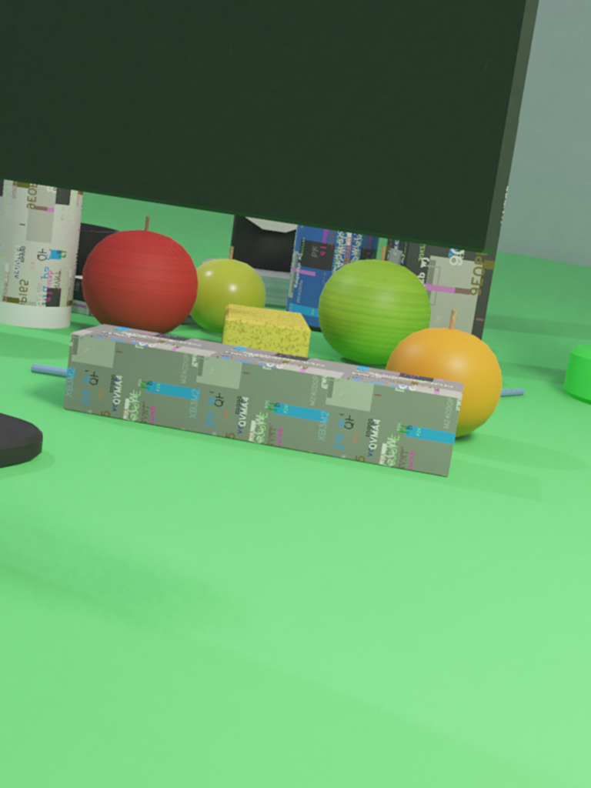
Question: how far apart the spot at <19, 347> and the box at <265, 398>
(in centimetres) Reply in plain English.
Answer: About 23.0 cm, straight-line.

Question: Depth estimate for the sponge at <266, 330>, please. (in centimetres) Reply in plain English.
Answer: I'd say 69.5 cm.

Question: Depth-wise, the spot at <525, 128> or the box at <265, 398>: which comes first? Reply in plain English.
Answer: It looks like the box at <265, 398> is nearer.

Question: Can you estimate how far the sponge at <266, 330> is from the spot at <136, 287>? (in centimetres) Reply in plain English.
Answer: Just about 9.5 cm.

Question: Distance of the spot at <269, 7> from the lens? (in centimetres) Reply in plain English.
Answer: About 25.9 cm from the camera.

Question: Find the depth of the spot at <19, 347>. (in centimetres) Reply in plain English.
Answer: That's 65.2 cm.

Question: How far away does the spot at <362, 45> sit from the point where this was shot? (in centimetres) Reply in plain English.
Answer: That's 24.8 cm.

